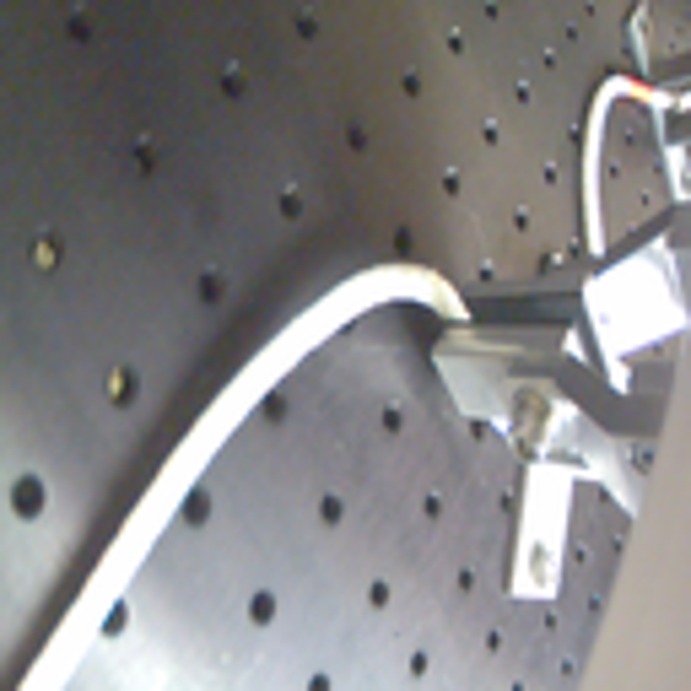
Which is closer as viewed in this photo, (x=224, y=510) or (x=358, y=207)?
(x=224, y=510)

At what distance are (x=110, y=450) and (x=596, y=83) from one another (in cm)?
22.1

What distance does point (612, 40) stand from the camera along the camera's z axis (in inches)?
9.27

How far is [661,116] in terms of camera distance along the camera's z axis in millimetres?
263

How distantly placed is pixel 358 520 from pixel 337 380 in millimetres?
28

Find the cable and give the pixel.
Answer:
[218,418]

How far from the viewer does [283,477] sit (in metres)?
0.13

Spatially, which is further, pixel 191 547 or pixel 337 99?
pixel 337 99

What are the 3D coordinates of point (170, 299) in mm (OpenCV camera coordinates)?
(-35, -7, 113)

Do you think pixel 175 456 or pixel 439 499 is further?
pixel 439 499

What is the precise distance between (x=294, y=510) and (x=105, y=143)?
0.07 m

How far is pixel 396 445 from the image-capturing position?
149 mm

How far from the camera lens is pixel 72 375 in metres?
0.10

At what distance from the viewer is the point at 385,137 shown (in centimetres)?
14.8

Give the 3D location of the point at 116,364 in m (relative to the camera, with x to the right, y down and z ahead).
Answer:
(-0.044, 0.003, 0.106)

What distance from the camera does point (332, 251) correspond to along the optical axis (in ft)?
0.45

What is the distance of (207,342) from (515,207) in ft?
0.37

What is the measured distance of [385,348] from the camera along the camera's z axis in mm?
147
